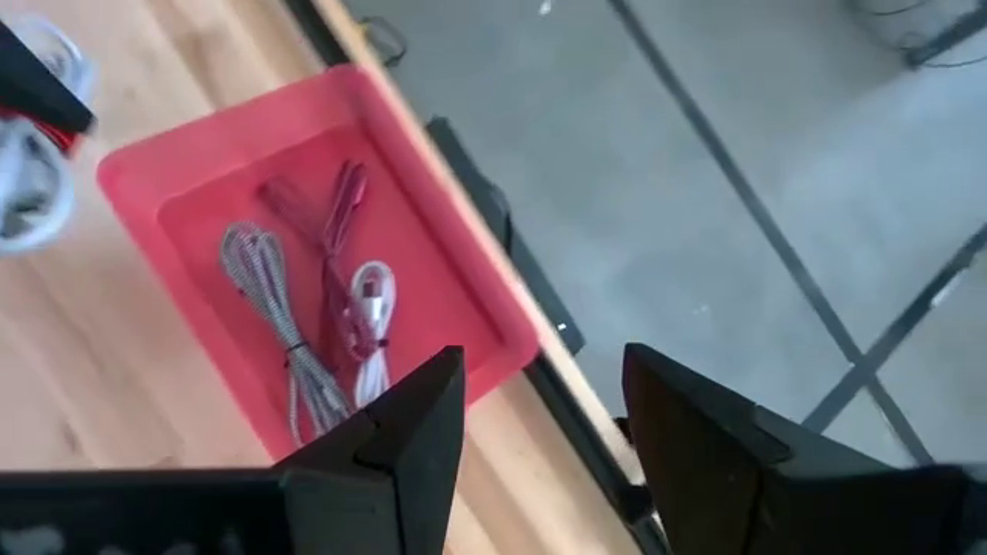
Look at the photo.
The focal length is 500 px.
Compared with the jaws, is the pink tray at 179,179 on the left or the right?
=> left
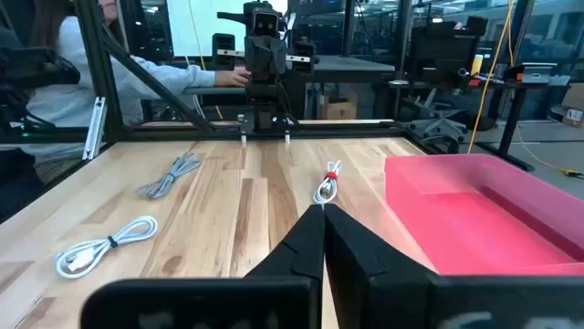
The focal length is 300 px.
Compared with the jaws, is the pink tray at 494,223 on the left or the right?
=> right
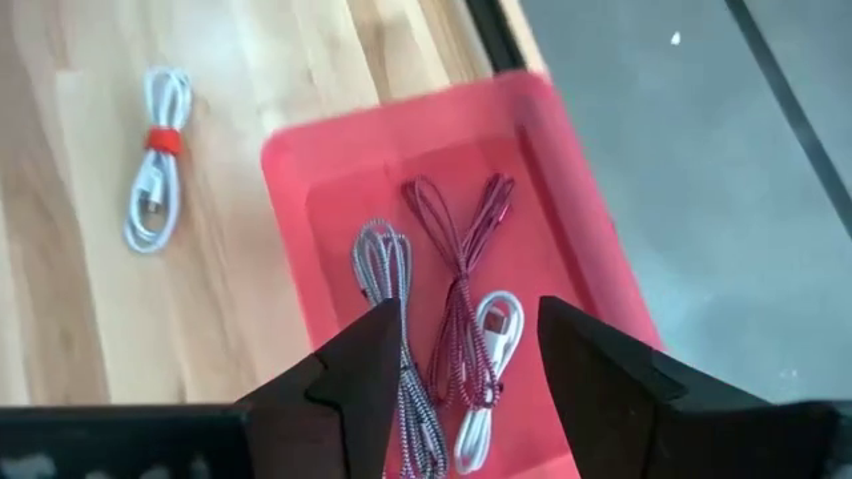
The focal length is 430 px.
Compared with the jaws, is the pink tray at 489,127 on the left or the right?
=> right
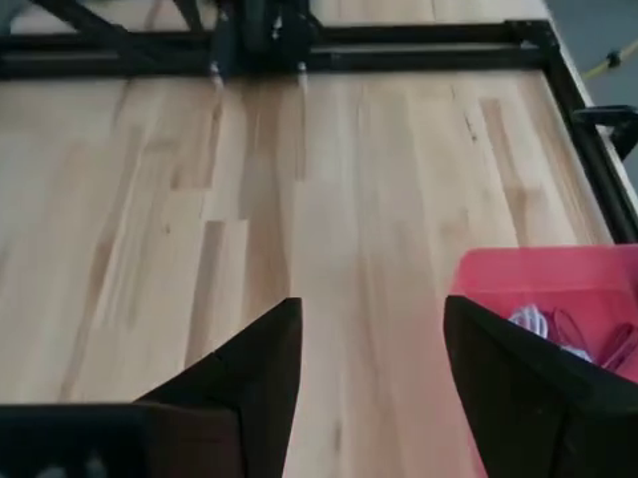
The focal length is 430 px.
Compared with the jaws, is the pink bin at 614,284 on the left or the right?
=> right
